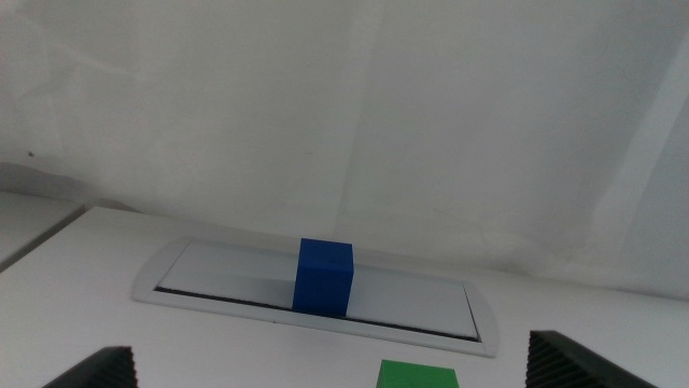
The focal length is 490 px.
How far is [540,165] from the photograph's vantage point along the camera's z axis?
0.517m

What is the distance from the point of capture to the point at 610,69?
47.1 centimetres

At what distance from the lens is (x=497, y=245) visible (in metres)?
0.560

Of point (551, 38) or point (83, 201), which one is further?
point (83, 201)

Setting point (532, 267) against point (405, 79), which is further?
point (532, 267)

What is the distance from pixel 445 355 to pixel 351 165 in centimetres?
21.9

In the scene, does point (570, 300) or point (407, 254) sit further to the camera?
point (407, 254)

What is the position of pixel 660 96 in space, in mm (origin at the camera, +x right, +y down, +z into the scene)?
(304, -98, 478)

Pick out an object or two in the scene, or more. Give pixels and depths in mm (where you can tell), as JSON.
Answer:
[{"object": "blue cube", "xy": [322, 274], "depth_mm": 406}, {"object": "green cube", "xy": [418, 374]}]

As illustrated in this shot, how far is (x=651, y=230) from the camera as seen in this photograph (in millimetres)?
545

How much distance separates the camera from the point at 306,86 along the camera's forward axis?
1.600ft

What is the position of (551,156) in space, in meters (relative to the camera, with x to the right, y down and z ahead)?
(0.211, -0.042, 0.512)

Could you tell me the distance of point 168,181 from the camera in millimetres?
552

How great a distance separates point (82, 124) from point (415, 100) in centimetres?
35.8

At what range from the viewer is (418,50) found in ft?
1.529

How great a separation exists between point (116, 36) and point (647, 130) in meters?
0.537

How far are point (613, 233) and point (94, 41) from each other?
1.920 ft

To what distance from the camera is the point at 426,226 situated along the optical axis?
0.555 metres
